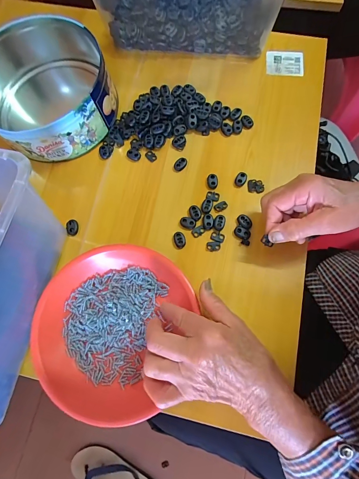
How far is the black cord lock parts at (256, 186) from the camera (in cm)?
37.7
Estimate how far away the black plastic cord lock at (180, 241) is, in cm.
35.9
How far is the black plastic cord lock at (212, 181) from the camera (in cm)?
38.0
